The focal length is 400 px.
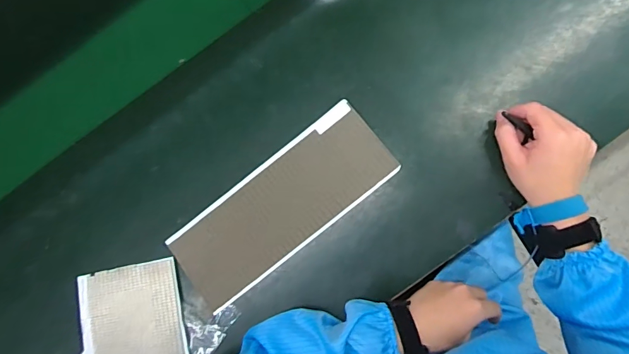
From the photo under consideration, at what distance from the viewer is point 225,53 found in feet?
1.628

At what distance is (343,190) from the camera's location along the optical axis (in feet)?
1.579

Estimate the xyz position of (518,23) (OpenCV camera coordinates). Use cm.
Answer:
(23.5, -17.7, 46.2)

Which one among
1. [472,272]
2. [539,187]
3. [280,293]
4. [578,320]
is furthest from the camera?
[472,272]

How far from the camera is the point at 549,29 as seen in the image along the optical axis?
46.1cm

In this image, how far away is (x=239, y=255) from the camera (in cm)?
48.8

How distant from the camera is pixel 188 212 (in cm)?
50.3

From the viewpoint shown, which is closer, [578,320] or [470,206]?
[578,320]

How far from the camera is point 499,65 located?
0.460m

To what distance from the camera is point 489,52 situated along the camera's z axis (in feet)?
1.515

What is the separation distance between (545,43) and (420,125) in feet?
0.558

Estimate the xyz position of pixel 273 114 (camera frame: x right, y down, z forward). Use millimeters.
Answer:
(-51, -77, 491)

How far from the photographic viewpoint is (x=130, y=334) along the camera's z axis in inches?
19.15

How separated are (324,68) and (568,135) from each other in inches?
10.67

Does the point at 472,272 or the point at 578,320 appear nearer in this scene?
the point at 578,320

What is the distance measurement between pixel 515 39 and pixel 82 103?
0.746m

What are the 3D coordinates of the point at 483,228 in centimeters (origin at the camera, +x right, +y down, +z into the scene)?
(19.2, 5.8, 45.6)

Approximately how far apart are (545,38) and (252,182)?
381mm

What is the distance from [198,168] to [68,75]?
0.391 metres

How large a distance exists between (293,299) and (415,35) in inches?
13.56

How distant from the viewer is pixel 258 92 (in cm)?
49.0

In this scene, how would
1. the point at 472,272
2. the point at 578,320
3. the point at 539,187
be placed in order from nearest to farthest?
the point at 578,320
the point at 539,187
the point at 472,272

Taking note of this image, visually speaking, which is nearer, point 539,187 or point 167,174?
point 539,187
